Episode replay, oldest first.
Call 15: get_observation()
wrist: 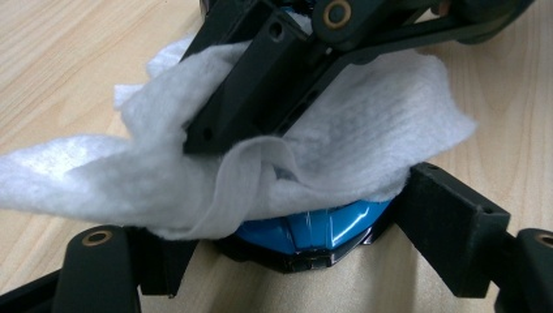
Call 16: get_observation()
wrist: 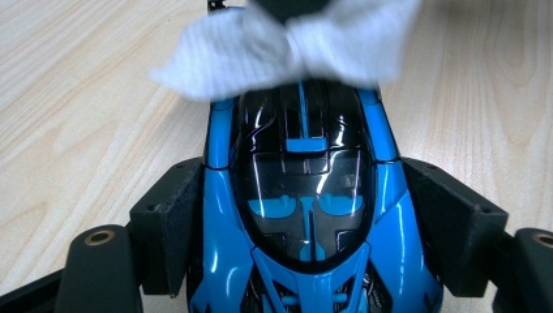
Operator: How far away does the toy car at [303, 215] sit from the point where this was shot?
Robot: 7.0 centimeters
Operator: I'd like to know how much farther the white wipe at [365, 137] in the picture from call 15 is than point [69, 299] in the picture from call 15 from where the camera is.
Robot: 3.9 centimeters
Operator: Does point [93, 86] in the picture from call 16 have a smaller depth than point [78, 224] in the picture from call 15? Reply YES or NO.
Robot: NO
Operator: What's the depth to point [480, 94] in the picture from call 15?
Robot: 13.3 centimeters
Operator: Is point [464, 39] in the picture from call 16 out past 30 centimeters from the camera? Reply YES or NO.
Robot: NO
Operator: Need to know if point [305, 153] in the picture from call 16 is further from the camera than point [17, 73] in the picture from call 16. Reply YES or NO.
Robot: NO
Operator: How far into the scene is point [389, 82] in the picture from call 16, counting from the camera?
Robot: 13.6 centimeters
